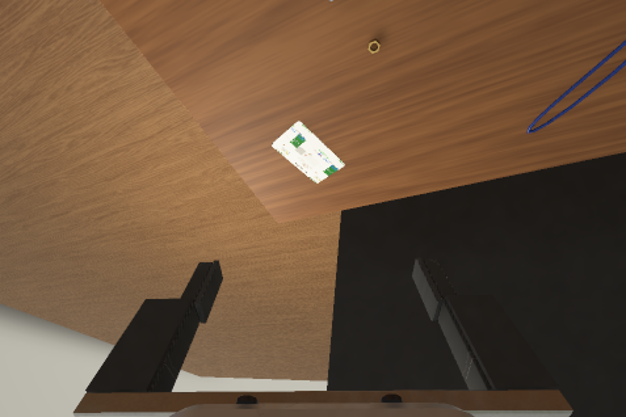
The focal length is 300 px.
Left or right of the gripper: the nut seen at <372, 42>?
Right
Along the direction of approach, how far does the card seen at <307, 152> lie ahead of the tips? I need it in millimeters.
287 millimeters
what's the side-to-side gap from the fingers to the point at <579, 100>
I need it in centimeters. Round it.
Right: 26 centimeters
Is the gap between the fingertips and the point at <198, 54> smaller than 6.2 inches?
No
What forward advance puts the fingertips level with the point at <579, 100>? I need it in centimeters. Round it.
22 centimeters
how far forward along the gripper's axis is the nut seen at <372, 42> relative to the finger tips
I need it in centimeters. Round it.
23 centimeters
